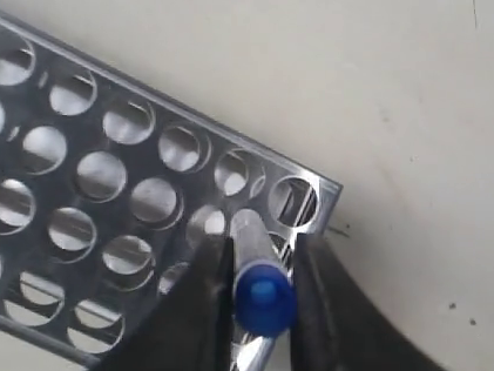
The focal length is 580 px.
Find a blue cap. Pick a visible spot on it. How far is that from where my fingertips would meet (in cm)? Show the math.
Where the fingertips would meet: at (264, 275), depth ≈ 12.0 cm
Blue cap: at (264, 292), depth ≈ 10.6 cm
Ahead = object depth − fingertip depth = 10.6 − 12.0 = -1.4 cm
Right of the fingertips ≈ 0.0 cm
Down from the fingertips ≈ -0.1 cm
Distance = √(ahead² + right² + down²) = √((-1.4)² + 0.0² + (-0.1)²) = 1.4 cm
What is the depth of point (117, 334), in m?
0.231
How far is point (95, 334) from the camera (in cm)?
23.0
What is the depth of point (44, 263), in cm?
22.8
